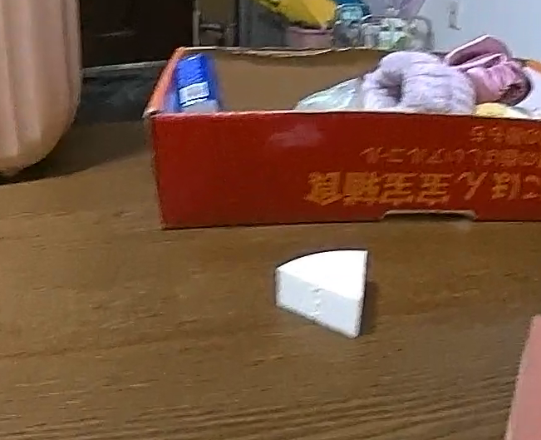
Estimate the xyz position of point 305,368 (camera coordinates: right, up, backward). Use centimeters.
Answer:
(1.4, -6.0, -24.8)

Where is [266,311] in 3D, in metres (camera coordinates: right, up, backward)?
(-0.002, -0.042, -0.285)

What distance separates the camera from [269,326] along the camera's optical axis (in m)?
0.275

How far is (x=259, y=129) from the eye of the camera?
337 millimetres

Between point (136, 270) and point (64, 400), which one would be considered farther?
point (136, 270)

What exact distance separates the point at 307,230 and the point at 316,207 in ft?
0.048

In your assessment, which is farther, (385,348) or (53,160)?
(53,160)

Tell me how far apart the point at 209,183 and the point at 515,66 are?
0.784ft

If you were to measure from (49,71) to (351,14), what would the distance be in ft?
6.538

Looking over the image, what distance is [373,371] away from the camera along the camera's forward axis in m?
0.245

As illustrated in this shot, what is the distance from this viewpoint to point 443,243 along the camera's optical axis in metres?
0.345

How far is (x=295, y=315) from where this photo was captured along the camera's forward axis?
282mm

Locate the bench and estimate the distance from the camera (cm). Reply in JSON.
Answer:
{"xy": [88, 397], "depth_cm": 23.2}

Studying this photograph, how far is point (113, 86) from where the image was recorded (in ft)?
4.129

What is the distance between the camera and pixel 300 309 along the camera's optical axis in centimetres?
28.1

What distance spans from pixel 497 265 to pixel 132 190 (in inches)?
9.45

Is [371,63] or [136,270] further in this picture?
[371,63]

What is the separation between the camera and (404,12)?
2.218 meters
